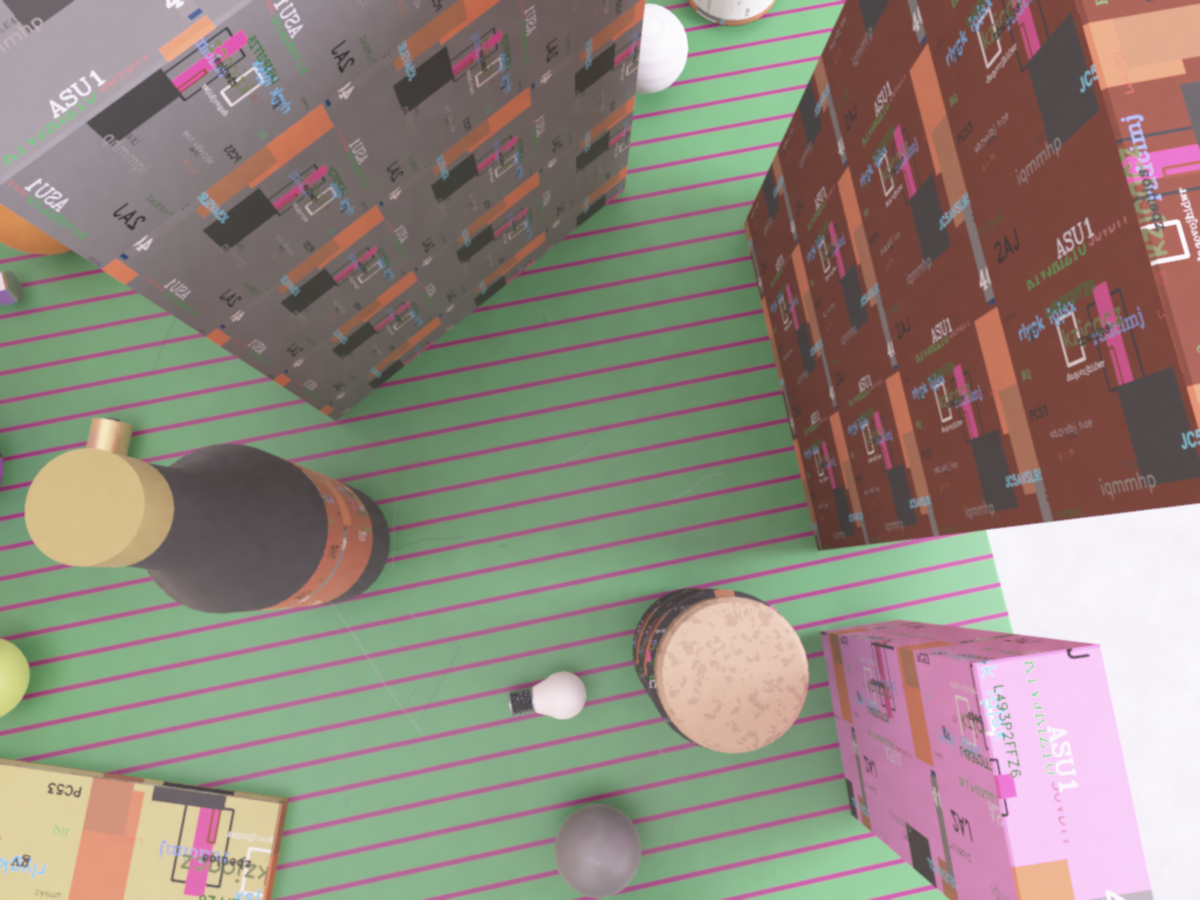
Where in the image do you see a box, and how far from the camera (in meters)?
(987,760), 0.280 meters

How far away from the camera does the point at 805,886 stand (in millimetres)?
445

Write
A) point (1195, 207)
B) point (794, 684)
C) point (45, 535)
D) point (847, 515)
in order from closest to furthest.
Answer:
point (1195, 207), point (45, 535), point (794, 684), point (847, 515)

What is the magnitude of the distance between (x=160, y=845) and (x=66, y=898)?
4.7 cm

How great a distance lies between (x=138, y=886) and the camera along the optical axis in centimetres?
42.8

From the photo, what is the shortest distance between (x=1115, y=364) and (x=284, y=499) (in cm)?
25.1

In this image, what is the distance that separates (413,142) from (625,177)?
19.6cm

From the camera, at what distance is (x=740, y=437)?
475mm

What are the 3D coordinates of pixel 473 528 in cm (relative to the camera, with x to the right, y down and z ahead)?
(-6.4, 4.0, 46.5)

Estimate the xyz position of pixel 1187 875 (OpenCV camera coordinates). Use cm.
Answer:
(75.0, 54.3, 118.0)

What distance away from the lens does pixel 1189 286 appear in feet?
0.58

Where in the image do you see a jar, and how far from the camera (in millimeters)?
[721,668], 336 millimeters

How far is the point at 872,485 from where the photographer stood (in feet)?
1.20

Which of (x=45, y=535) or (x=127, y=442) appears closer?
(x=45, y=535)

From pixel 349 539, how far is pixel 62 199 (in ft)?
0.65

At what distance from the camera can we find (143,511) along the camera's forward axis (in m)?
0.23

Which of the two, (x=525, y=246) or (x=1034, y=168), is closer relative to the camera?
(x=1034, y=168)

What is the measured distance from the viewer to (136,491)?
0.23 m

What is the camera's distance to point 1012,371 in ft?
0.79
